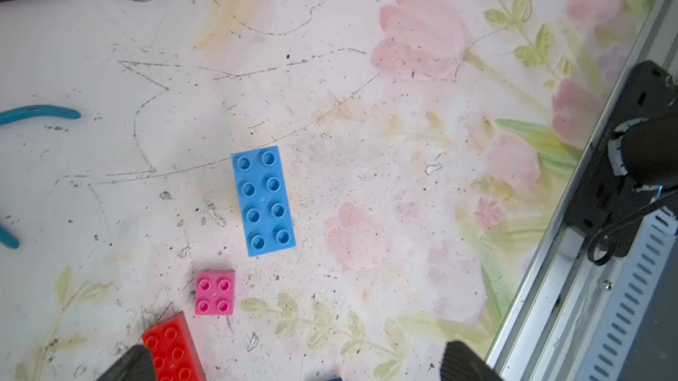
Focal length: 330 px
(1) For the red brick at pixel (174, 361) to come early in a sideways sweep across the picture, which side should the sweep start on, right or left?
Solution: left
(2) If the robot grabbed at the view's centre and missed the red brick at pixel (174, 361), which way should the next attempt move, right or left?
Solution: left
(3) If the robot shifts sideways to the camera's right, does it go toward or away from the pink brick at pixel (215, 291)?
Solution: away from
